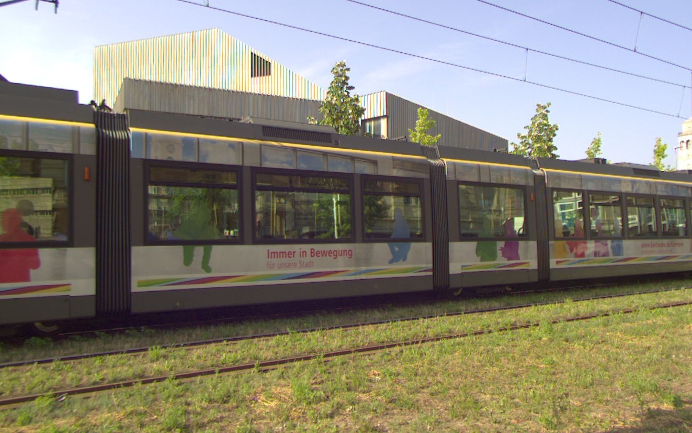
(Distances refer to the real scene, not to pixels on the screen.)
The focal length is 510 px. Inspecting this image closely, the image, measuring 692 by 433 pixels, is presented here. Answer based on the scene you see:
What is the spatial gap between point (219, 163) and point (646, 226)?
13.0m

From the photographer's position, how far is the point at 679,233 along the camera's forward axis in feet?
55.4

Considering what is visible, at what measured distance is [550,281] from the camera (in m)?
14.7

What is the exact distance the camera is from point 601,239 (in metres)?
14.5

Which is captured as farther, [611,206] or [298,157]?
[611,206]

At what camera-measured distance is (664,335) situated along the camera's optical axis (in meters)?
7.29

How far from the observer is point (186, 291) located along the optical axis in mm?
8034

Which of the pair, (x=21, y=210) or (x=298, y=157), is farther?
(x=298, y=157)

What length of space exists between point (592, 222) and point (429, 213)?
5937mm

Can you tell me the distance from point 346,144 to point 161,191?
3.74m

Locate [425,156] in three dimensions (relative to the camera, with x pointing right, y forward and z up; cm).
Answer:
(166, 1103, 122)

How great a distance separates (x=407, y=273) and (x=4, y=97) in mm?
7517

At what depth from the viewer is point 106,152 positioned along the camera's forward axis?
734 centimetres

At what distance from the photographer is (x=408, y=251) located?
1059 cm

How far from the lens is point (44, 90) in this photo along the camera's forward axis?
284 inches

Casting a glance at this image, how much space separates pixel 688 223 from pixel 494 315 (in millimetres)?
11769

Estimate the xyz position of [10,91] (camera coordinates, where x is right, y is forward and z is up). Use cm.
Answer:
(-473, 693, 168)

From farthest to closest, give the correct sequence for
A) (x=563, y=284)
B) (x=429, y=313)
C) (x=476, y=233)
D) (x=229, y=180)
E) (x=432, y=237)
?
(x=563, y=284) → (x=476, y=233) → (x=432, y=237) → (x=229, y=180) → (x=429, y=313)

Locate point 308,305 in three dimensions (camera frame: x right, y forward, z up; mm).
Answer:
(-722, 9712, -1616)

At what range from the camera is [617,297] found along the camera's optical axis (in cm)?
1156

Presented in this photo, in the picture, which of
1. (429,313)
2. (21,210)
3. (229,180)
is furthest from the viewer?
(229,180)

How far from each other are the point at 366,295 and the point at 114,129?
662 cm

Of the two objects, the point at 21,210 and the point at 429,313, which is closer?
the point at 21,210
